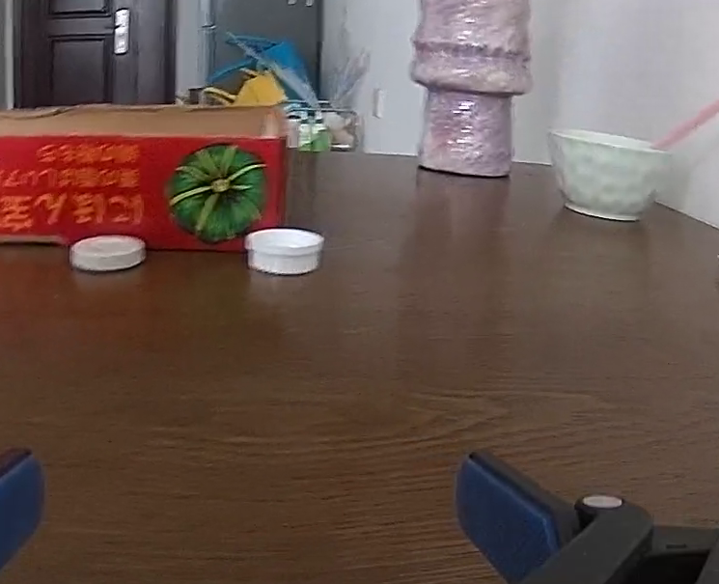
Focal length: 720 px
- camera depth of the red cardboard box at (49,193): 15.5 inches
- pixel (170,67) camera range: 182.9 inches
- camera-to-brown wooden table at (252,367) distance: 11.0 inches
